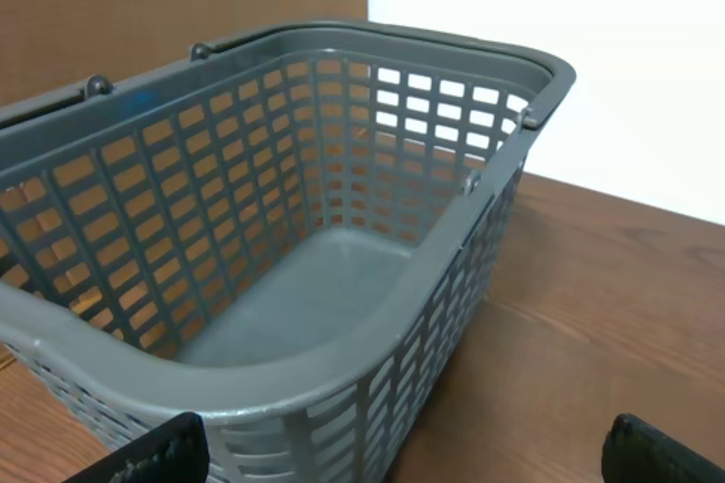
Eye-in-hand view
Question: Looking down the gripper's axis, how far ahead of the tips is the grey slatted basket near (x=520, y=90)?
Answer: 385 millimeters in the pointing direction.

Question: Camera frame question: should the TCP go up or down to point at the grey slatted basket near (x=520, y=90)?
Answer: The gripper should go up.

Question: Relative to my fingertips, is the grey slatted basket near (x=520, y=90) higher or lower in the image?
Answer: The grey slatted basket near (x=520, y=90) is higher in the image.

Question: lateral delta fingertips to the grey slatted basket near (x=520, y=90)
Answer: Just about 104 millimeters to the right.

